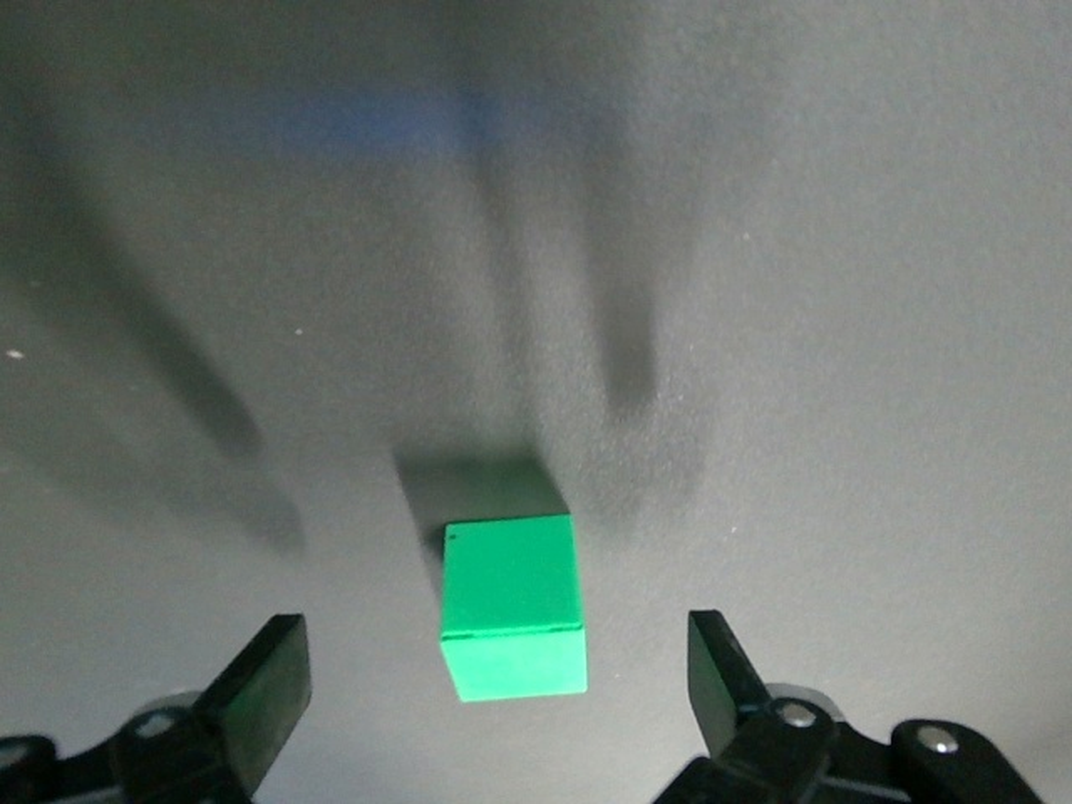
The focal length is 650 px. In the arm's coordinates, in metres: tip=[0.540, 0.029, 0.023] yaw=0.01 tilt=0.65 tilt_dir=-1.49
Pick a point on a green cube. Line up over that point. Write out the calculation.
Green cube: at (511, 637)
Where the gripper would land: (500, 654)
Offset right in the picture: about 0.003 m
Offset up in the picture: about 0.013 m
Picture right, in the arm's axes = (cos(yaw), sin(yaw)) = (cos(0.01), sin(0.01)) = (1.000, 0.010)
Picture up, in the arm's axes = (-sin(yaw), cos(yaw)) = (-0.010, 1.000)
Move = offset right * picture right + offset up * picture up = 0.003 * (1.000, 0.010) + 0.013 * (-0.010, 1.000) = (0.003, 0.013) m
Target = tip + move = (0.540, 0.029) + (0.003, 0.013) = (0.543, 0.042) m
Distance to move = sqrt(0.003^2 + 0.013^2) = 0.013 m
Already lined up (within 0.02 m)? 0.013 < 0.02, so yes
